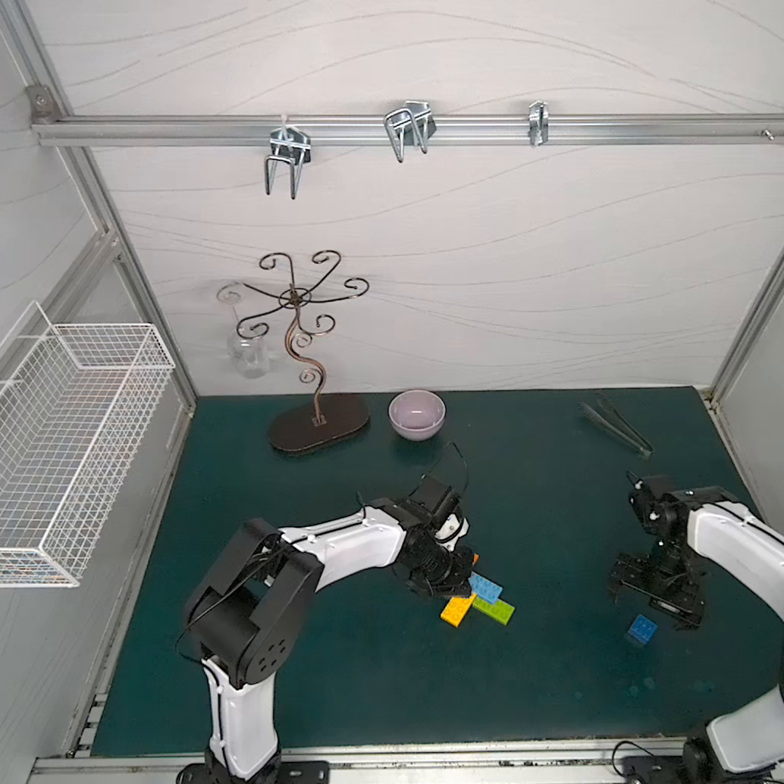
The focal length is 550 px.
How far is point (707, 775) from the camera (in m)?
0.673
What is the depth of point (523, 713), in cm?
81.8
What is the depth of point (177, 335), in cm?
113.2
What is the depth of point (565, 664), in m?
0.868
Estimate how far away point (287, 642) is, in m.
0.521
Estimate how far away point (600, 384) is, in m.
1.229
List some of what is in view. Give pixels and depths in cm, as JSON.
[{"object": "small blue lego brick", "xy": [642, 628], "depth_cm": 88.6}, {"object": "pink bowl", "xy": [415, 415], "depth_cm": 115.9}, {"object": "black tongs", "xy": [630, 436], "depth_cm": 115.4}, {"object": "brown metal jewelry stand", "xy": [299, 431], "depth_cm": 114.3}, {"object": "white wire basket", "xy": [79, 406], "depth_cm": 77.7}, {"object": "small glass bottle", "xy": [250, 355], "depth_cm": 99.6}]
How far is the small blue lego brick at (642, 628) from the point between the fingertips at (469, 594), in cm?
28.0
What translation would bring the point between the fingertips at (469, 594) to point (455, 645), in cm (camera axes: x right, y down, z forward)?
-2.4, 7.6, -2.0
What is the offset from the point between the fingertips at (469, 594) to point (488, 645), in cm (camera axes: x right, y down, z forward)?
2.9, 7.7, -1.7
